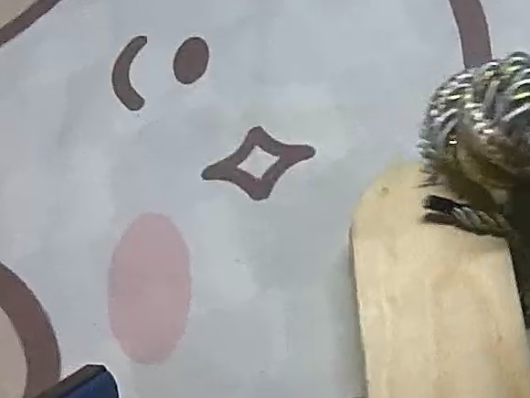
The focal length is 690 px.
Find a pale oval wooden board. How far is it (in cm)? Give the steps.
Location: (443, 331)
Opposite edges: (360, 332), (522, 317)
Size in the image = sqrt((522 - 360)**2 + (332 - 317)**2) = 163 px
True size ~ 4.3 cm
Distance = focal length * true size / size in the image = 690 * 4.3 / 163 = 18.2 cm
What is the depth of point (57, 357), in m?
0.199
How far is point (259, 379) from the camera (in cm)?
19.5
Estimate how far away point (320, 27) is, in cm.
25.8
